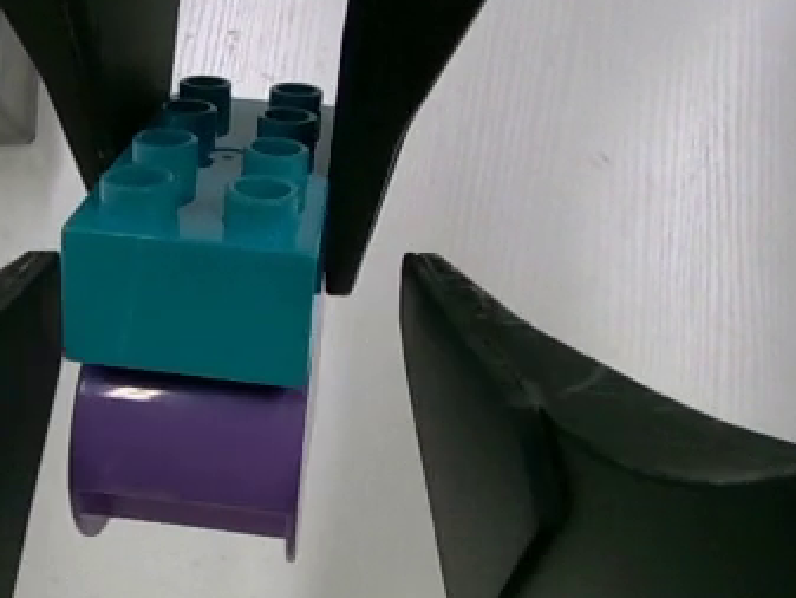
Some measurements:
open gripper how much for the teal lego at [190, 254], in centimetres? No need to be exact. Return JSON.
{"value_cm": 3}
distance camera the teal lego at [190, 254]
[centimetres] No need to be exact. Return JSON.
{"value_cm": 11}
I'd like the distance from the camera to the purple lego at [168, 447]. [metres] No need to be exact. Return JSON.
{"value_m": 0.12}
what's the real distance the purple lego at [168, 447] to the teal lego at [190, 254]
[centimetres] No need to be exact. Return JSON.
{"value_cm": 3}
